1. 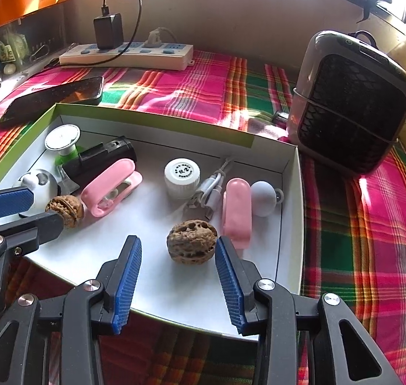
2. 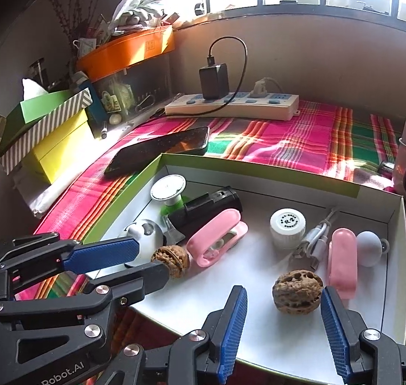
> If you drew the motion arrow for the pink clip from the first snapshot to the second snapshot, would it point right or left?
Right
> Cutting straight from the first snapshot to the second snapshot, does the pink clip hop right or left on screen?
Right
